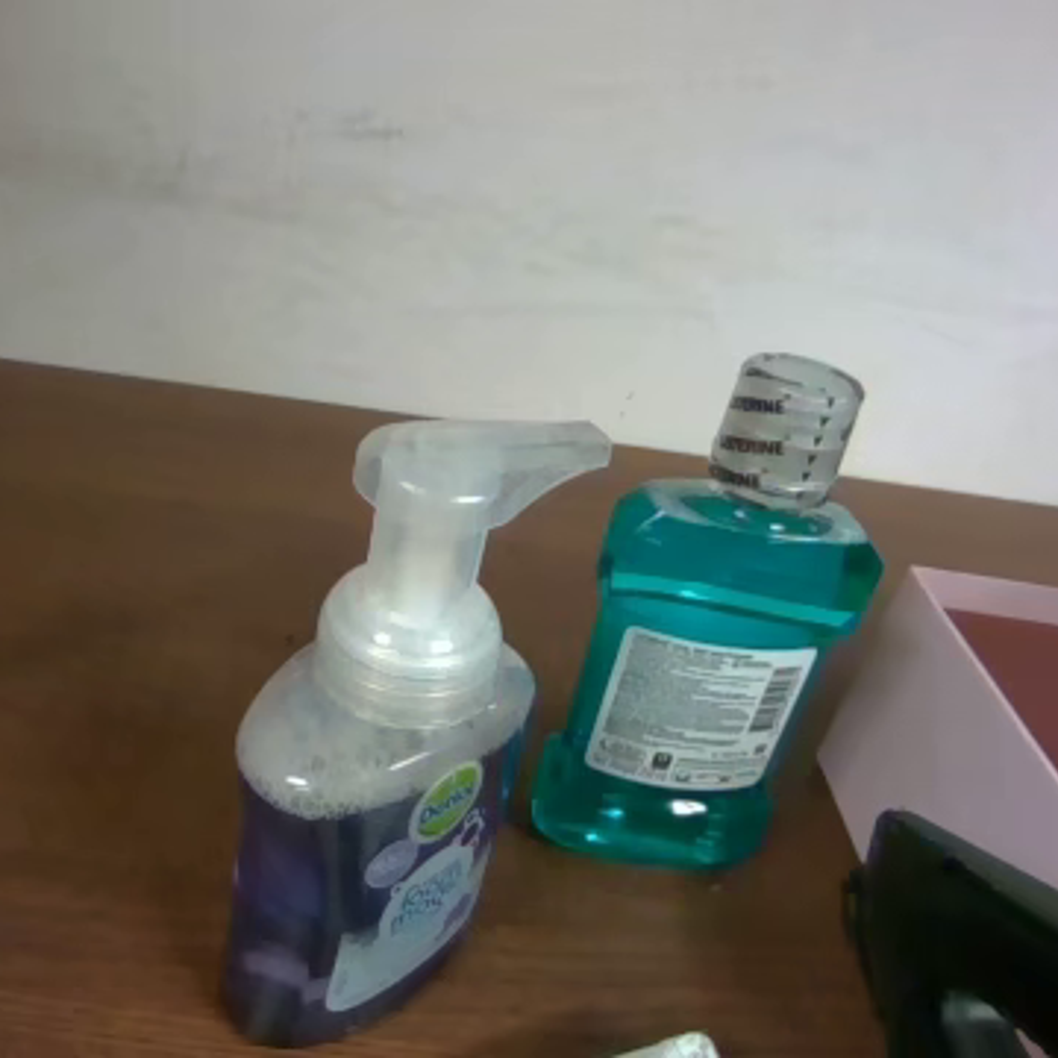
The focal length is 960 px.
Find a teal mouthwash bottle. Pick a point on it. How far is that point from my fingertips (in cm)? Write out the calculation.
Where the fingertips would meet: pixel (395, 870), depth: about 9.5 cm
Teal mouthwash bottle: pixel (739, 562), depth: about 25.6 cm
Ahead = object depth - fingertip depth = 25.6 - 9.5 = 16.1 cm
Right of the fingertips: about 9.1 cm
Down from the fingertips: about -2.6 cm
Distance = sqrt(ahead^2 + right^2 + down^2) = sqrt(16.1^2 + 9.1^2 + (-2.6)^2) = 18.7 cm
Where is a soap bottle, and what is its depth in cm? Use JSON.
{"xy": [386, 718], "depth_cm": 20.5}
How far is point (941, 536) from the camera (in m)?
0.574
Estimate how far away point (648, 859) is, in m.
0.318
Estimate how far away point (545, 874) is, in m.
0.315
